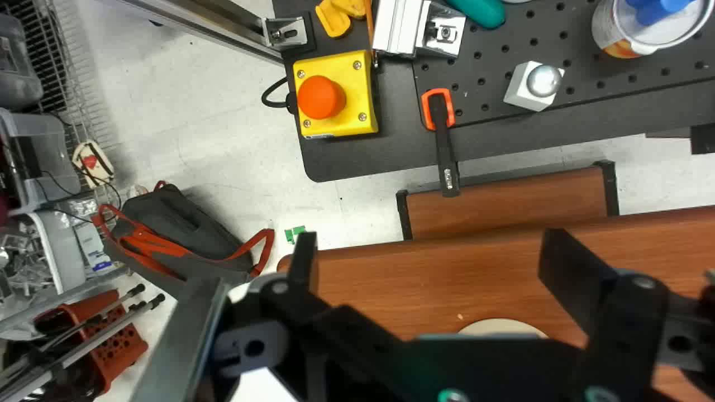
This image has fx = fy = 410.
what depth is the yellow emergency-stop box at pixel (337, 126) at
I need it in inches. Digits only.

16.6

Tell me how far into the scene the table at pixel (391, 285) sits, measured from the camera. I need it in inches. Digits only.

17.0

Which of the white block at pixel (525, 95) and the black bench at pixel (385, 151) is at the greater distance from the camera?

black bench

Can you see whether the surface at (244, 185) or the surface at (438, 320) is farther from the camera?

surface at (244, 185)

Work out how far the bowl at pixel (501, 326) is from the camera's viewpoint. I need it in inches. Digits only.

15.9

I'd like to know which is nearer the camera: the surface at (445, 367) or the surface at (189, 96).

surface at (445, 367)

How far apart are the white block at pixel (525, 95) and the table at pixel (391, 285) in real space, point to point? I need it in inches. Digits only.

8.9

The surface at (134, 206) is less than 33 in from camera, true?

No.

